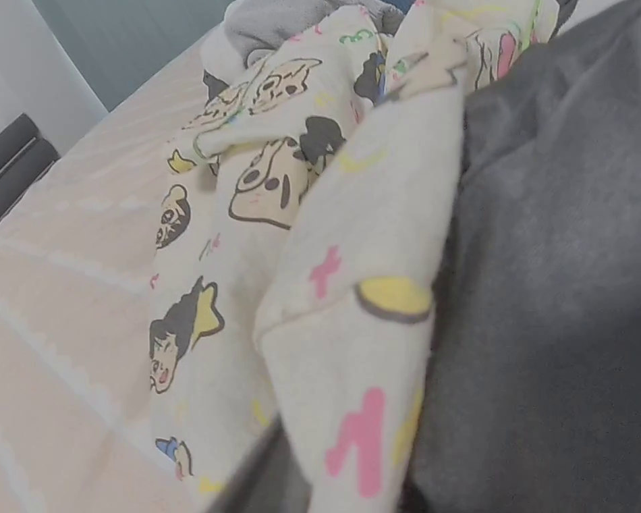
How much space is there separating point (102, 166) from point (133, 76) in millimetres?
1778

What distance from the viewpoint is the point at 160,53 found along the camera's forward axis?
1606 mm

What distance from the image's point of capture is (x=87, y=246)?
0.994 ft

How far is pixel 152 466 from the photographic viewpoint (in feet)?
0.467

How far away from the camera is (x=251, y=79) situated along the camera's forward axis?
0.673ft

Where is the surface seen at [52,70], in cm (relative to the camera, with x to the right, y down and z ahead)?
(-162.6, -106.5, 158.9)

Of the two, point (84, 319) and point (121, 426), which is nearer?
point (121, 426)

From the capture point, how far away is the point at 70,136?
5.875ft

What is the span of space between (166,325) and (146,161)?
0.951 feet

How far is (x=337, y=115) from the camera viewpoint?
0.147 meters

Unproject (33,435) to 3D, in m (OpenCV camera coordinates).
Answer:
(-0.184, 0.121, 0.176)

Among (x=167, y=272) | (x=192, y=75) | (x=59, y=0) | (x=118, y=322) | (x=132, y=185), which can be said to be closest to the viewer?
(x=167, y=272)

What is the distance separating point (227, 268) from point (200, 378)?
0.036 metres

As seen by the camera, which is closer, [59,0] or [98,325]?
[98,325]

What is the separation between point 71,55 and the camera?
1647 millimetres

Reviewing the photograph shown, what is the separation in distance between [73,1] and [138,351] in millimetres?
2237

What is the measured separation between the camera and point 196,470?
0.096 meters

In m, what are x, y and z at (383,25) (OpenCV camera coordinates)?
(0.062, -0.222, 0.290)

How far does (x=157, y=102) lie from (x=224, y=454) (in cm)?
67.0

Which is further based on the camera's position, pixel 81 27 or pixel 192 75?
pixel 81 27

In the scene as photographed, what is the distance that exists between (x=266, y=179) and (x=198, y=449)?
96 millimetres

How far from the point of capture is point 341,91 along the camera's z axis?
0.522 feet

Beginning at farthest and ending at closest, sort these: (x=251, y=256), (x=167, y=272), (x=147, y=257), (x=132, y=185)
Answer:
1. (x=132, y=185)
2. (x=147, y=257)
3. (x=167, y=272)
4. (x=251, y=256)
